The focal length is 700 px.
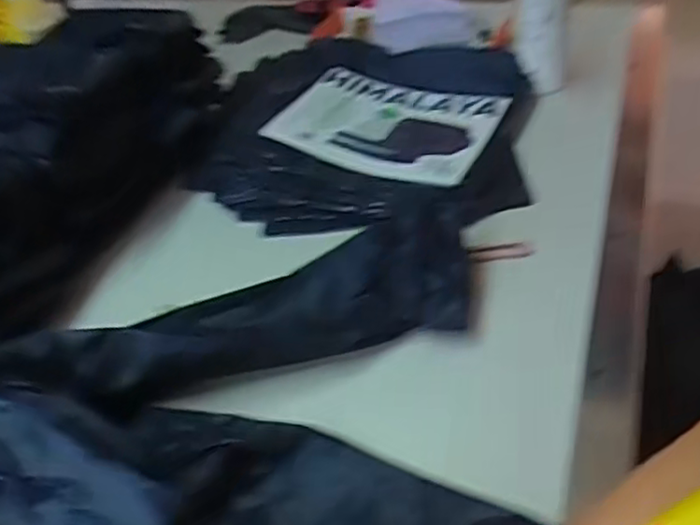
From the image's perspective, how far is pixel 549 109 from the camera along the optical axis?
1.00 m

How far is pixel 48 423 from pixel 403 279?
14.06 inches

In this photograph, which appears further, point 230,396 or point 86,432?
point 230,396

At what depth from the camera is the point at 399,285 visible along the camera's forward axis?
720 millimetres

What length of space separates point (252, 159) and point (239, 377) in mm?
341

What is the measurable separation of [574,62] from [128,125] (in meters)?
0.70

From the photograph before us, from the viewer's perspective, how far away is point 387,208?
0.86m

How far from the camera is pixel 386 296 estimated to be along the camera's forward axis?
71.5cm

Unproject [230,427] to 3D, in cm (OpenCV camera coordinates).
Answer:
(-10.8, 14.9, 62.9)

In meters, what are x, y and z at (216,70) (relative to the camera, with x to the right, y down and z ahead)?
(-0.201, -0.289, 1.048)

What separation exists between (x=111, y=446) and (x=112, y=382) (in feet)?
0.25

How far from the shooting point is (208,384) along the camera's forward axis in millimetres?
688

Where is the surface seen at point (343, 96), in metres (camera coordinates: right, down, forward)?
(-0.010, -0.260, 1.090)

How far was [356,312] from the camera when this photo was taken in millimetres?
712

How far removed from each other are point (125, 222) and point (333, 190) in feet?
0.90

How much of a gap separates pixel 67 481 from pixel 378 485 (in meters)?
0.25

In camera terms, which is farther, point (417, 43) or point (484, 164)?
point (417, 43)

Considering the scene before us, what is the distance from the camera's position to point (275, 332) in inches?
27.56

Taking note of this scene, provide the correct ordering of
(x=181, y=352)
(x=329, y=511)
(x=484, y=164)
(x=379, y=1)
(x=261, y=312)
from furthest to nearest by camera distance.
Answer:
(x=379, y=1) → (x=484, y=164) → (x=261, y=312) → (x=181, y=352) → (x=329, y=511)

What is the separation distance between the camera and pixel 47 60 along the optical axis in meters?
0.91

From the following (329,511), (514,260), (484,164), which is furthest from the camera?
(484,164)

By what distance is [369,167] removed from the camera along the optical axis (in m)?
0.93
